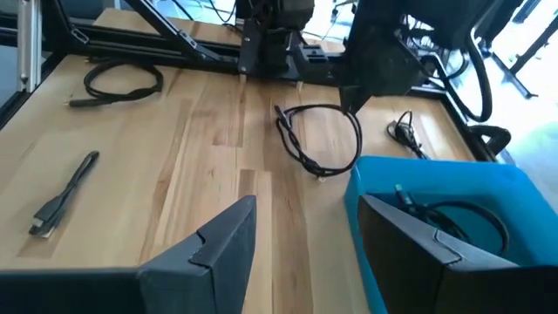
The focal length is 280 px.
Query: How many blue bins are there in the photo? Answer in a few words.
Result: One blue bin
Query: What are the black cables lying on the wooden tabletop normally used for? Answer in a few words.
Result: Connecting electronic devices
Query: Find the distance between the blue bin near [453, 188] and the camera. Give it in centimetres. Roughly is fine. Number only.
Result: 43
Query: What is the Euclidean distance between the blue bin near [453, 188] and the spot at pixel [154, 64]? Give it in centimetres. Roughly is fine. Number only.
Result: 55
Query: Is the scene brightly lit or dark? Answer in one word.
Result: Bright
